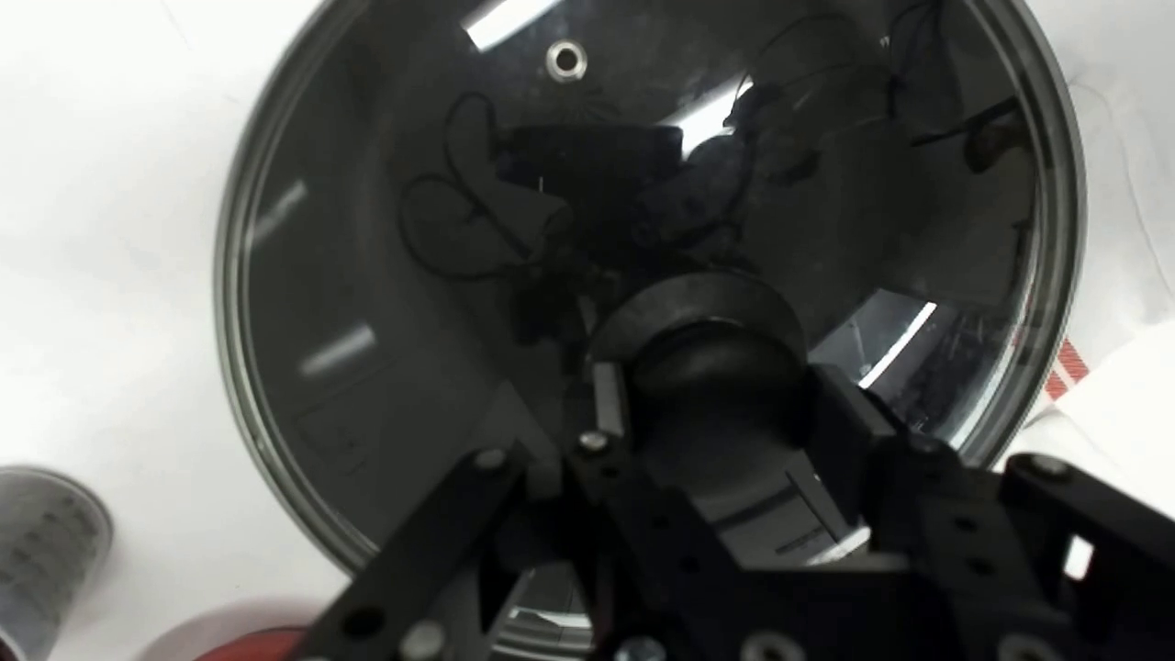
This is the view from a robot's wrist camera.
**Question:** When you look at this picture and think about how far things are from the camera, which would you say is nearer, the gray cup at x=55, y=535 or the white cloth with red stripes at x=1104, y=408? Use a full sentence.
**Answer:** In this photo, of the gray cup at x=55, y=535 and the white cloth with red stripes at x=1104, y=408, the one closer to the camera is the gray cup.

